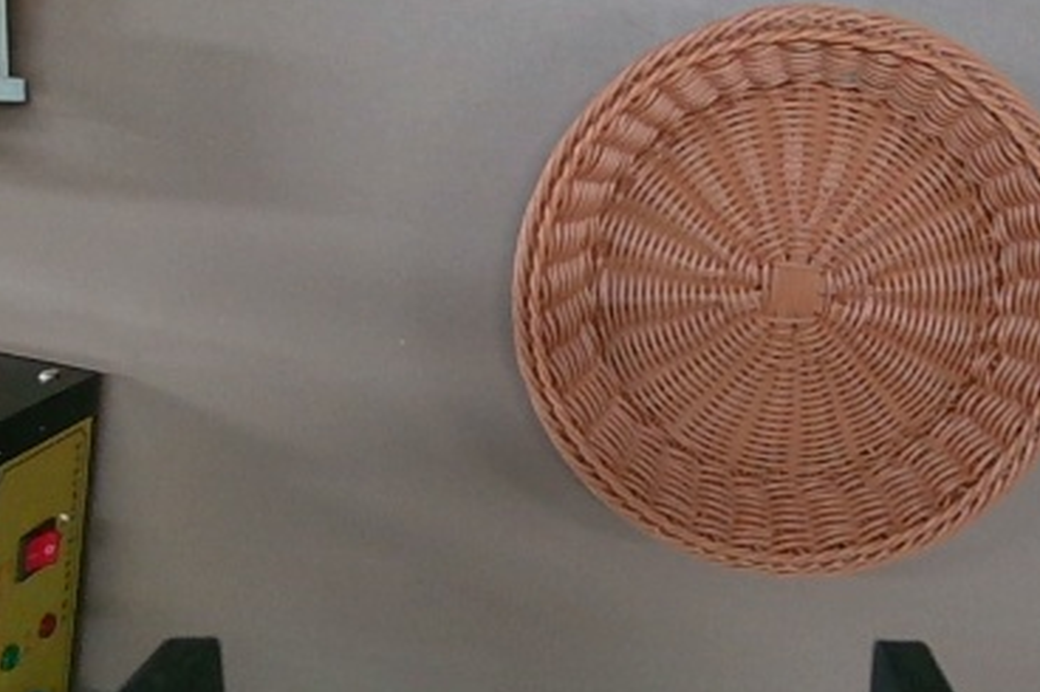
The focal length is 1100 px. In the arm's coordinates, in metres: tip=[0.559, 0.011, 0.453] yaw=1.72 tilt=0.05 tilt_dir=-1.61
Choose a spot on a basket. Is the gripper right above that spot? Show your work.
Basket: pixel (804, 306)
Where the gripper would land: (651, 276)
Offset right in the picture: about 0.083 m
Offset up in the picture: about -0.017 m
Picture right, in the arm's axes = (cos(yaw), sin(yaw)) = (cos(1.72), sin(1.72)) = (-0.149, 0.989)
Picture up, in the arm's axes = (-sin(yaw), cos(yaw)) = (-0.989, -0.149)
Move = offset right * picture right + offset up * picture up = 0.083 * (-0.149, 0.989) + (-0.017) * (-0.989, -0.149) = (0.004, 0.085) m
Target = tip + move = (0.559, 0.011) + (0.004, 0.085) = (0.563, 0.096) m
Distance to move = sqrt(0.004^2 + 0.085^2) = 0.085 m
Lined up (within 0.02 m)? 0.085 >= 0.02, so no
